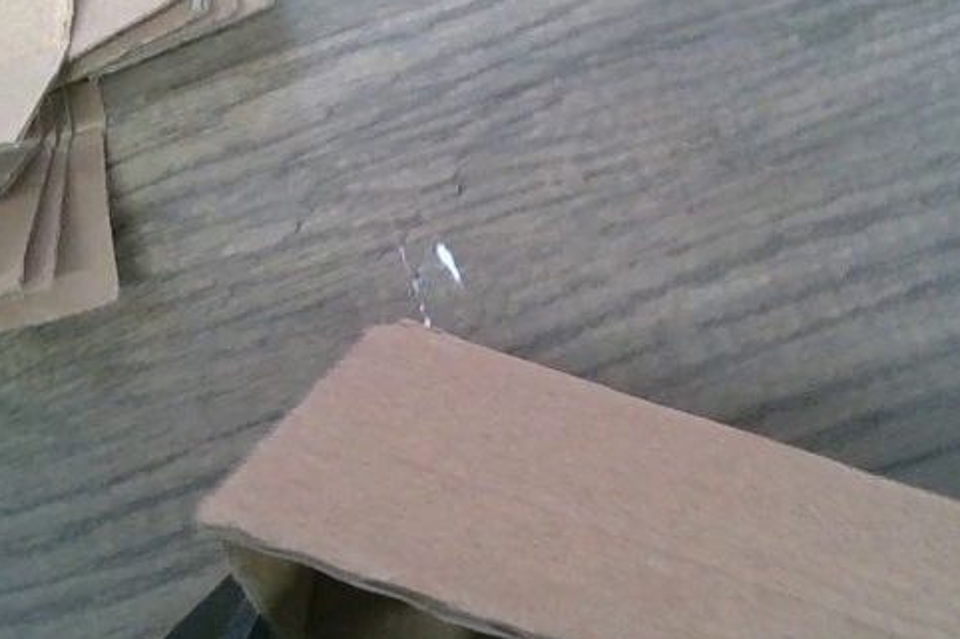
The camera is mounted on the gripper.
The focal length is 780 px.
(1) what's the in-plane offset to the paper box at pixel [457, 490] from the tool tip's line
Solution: 0.4cm right and 2.0cm up.
